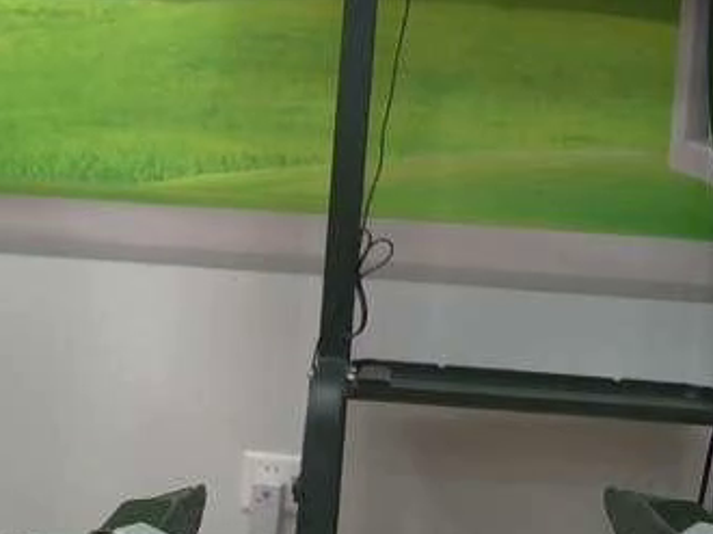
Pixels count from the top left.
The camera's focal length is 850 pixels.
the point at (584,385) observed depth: 102 cm
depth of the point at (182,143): 121 cm
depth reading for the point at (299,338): 120 cm
